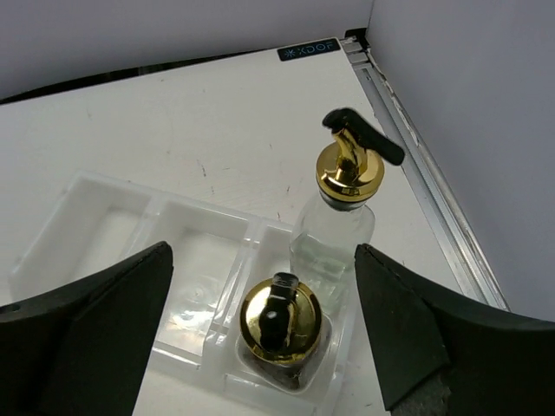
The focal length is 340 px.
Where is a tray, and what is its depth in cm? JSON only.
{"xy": [105, 218], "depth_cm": 47.0}
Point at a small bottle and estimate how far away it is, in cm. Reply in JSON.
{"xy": [336, 221], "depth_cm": 20.2}
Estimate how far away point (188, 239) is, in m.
0.448
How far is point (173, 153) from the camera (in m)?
0.515
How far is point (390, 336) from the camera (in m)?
0.103
